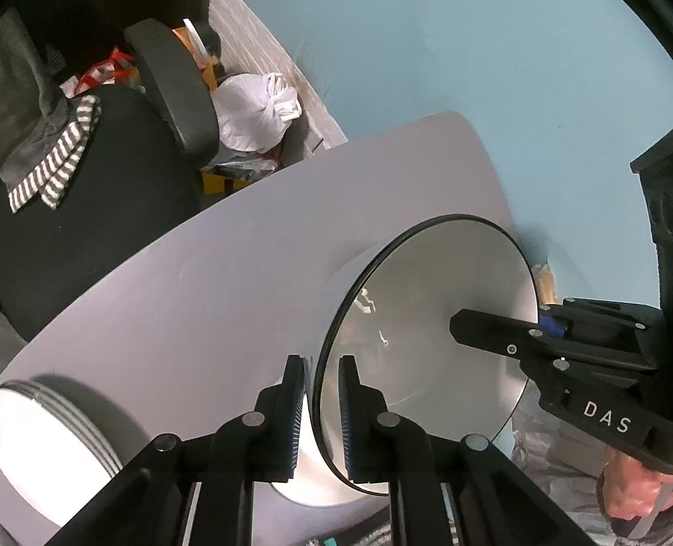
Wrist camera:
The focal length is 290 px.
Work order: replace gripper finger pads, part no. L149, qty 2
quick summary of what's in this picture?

Black grippers hold a white, dark-rimmed dish over a grey table, with more white dishware at the left, a black chair with clothing on it, and a light blue wall behind.

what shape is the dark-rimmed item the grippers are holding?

It's round, like a plate or shallow dish.

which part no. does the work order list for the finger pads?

The work order lists part no. L149.

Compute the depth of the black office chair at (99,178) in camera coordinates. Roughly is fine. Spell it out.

Thirteen inches

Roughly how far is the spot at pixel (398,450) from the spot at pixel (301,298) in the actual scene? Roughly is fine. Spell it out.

Seven inches

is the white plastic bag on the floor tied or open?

tied shut

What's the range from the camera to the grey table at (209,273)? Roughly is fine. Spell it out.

Eight inches

